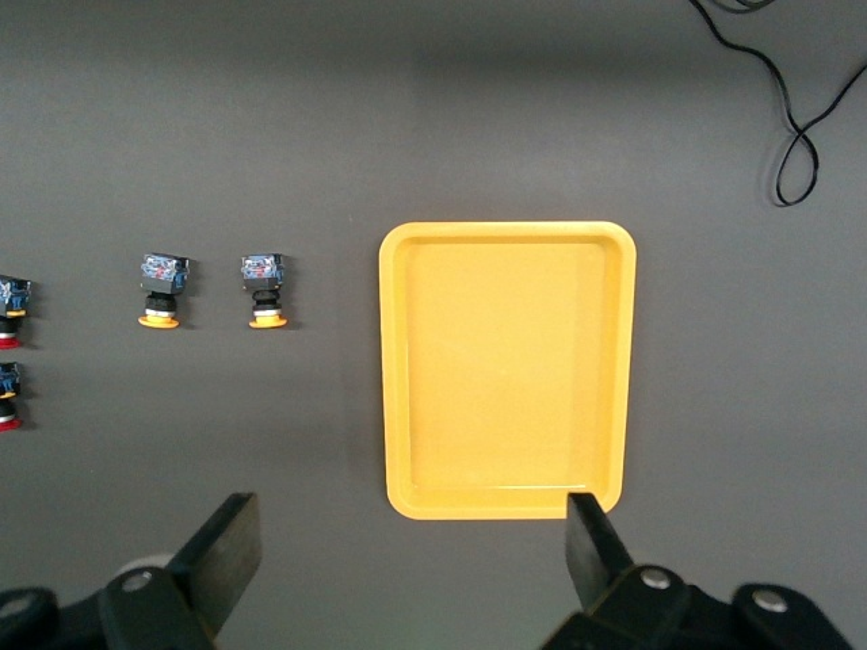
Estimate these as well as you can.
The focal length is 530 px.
The yellow tray is approximately 264 millimetres in width.
